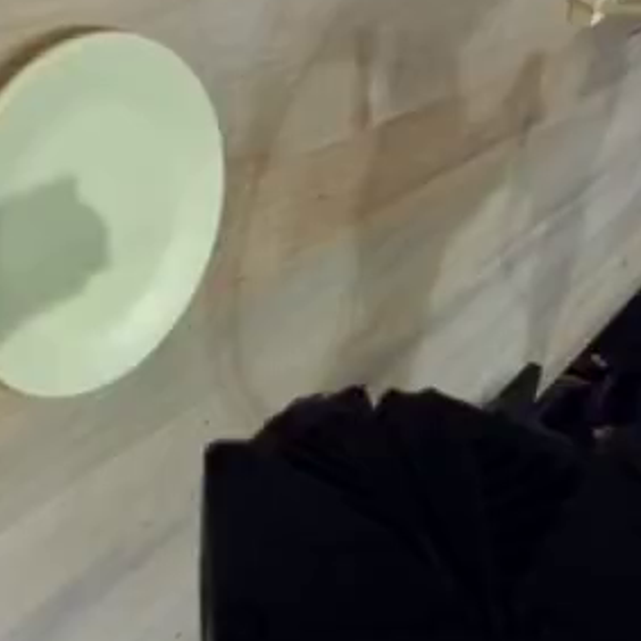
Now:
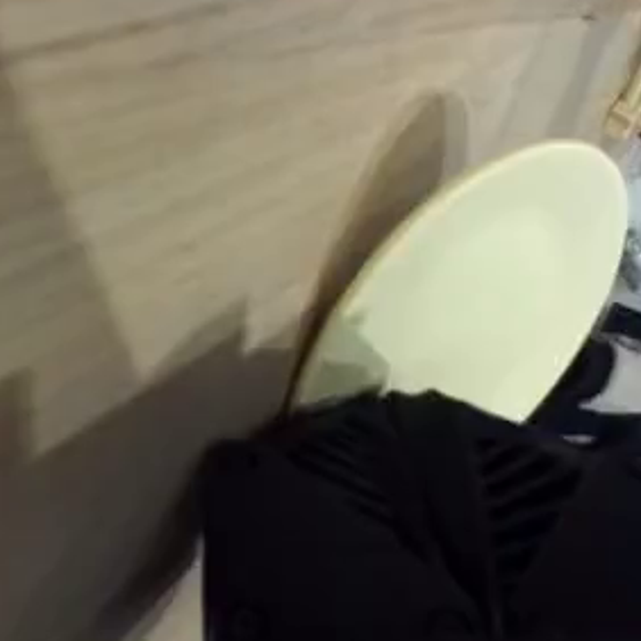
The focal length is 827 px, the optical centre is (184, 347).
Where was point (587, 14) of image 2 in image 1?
out of view
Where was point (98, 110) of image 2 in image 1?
out of view
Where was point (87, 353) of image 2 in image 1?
out of view
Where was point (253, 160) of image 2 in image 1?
out of view
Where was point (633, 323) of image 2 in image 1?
out of view
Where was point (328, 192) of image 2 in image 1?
out of view
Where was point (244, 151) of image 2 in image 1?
out of view
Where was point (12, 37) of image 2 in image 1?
out of view
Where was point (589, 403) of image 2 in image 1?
out of view
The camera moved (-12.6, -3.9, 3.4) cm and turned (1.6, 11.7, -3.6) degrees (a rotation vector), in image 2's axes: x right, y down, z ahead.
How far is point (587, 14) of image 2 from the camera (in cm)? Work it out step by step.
In image 1: out of view, so can't triangulate
Depth by eye: about 32.7 cm
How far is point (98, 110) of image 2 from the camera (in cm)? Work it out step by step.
In image 1: out of view, so can't triangulate
Depth by eye: about 8.9 cm
